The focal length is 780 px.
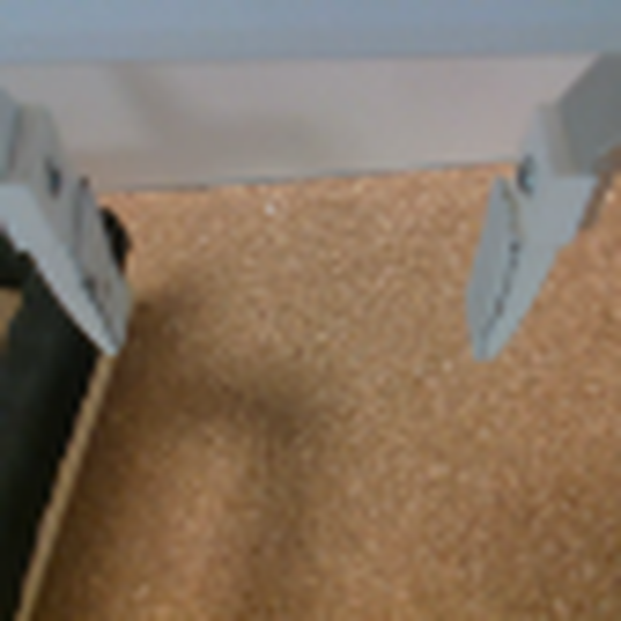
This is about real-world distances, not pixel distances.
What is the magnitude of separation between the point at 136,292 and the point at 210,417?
104 millimetres

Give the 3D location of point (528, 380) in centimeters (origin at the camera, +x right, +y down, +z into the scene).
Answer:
(10.3, 3.4, 38.0)

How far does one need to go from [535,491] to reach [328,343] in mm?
130

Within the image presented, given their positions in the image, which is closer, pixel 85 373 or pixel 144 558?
pixel 85 373

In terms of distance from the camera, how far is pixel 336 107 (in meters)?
0.449

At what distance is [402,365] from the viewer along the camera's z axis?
40.0cm

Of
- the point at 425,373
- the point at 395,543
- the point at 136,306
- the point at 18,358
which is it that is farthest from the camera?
the point at 136,306

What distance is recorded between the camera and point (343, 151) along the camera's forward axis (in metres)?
0.474

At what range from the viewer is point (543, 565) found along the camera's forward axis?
0.333m

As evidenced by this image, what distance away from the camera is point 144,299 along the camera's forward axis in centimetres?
46.2

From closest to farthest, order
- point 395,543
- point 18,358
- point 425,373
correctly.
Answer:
point 18,358 → point 395,543 → point 425,373

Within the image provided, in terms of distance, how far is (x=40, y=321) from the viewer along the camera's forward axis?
0.833 feet

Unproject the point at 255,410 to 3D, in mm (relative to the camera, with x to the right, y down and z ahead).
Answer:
(-33, 51, 404)

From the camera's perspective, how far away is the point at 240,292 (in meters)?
0.449

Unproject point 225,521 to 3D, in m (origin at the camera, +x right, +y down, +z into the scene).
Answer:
(-0.044, 0.101, 0.374)

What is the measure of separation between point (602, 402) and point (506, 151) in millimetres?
168

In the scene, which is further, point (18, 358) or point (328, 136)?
point (328, 136)

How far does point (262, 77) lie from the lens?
43.7 centimetres

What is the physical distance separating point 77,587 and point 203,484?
7.4cm

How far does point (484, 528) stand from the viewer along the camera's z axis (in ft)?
1.136

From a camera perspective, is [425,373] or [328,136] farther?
[328,136]

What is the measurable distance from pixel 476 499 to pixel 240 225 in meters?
0.221

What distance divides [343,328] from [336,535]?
0.112m
